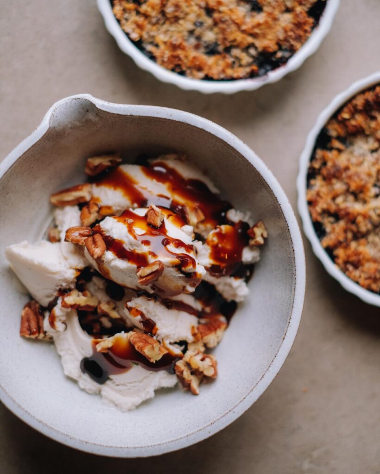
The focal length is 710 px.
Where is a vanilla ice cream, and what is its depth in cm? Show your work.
Position in the image: (138, 277)
Opposite edges: (81, 388), (195, 168)
Size in the image = √((195 − 81)² + (388 − 168)²) = 248 px
Physical size ≈ 14.0 cm
Distance from the camera = focal length × physical size / size in the image = 710 × 14.0 / 248 = 40.1 cm
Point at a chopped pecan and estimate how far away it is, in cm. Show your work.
Position in the image: (72, 195)
Opposite edges: (50, 201), (92, 190)
Size in the image = √((92 − 50)² + (201 − 190)²) = 43 px
Physical size ≈ 2.5 cm
Distance from the camera = focal length × physical size / size in the image = 710 × 2.5 / 43 = 41.3 cm
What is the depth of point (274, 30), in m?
0.431
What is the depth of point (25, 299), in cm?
41.2
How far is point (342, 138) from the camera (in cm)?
43.9
